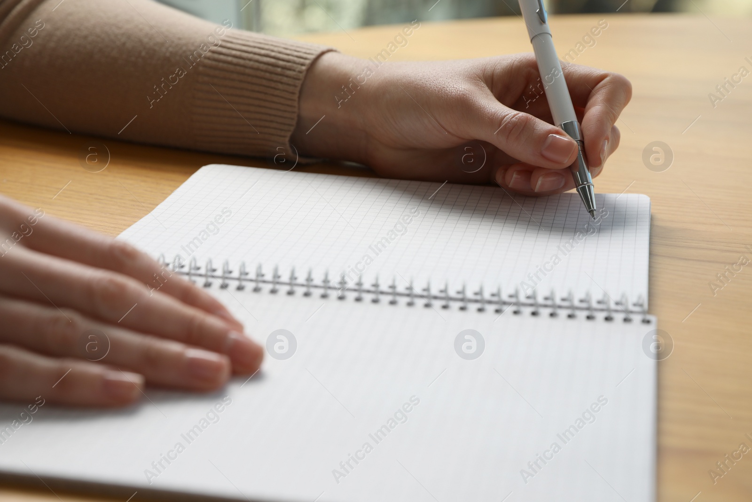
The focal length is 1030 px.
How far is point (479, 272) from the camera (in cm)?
37.5
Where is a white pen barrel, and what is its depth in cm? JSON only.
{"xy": [552, 80], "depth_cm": 42.7}
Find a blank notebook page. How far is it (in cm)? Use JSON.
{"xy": [395, 244], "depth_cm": 39.5}
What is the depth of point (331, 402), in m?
0.316
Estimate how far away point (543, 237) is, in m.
0.402
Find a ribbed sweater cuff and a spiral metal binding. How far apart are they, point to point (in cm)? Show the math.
Ribbed sweater cuff: at (250, 94), depth ≈ 48.0 cm
Spiral metal binding: at (413, 292), depth ≈ 36.3 cm
Offset in the image plane ≈ 11.4 cm
Depth offset = 48.0 − 36.3 = 11.7 cm
Straight-line distance = √(offset in the image plane² + depth offset²) = √(11.4² + 11.7²) = 16.3 cm
